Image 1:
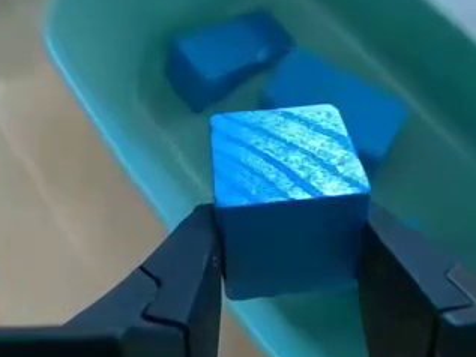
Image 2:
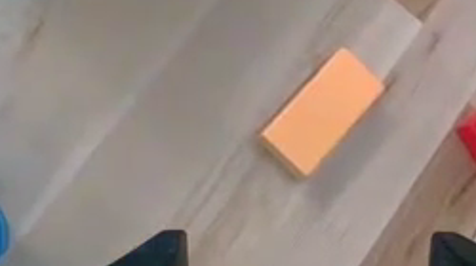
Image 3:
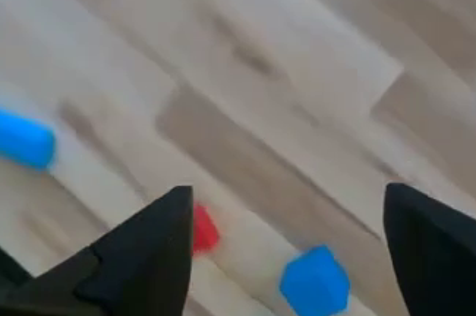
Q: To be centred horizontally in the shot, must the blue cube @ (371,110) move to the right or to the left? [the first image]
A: left
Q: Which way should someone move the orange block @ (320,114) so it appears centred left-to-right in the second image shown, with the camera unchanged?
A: left
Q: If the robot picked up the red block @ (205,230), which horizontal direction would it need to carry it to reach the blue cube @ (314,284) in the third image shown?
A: right
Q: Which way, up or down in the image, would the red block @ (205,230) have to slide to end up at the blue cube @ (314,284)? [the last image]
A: down
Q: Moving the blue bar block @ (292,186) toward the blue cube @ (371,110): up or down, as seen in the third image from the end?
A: up
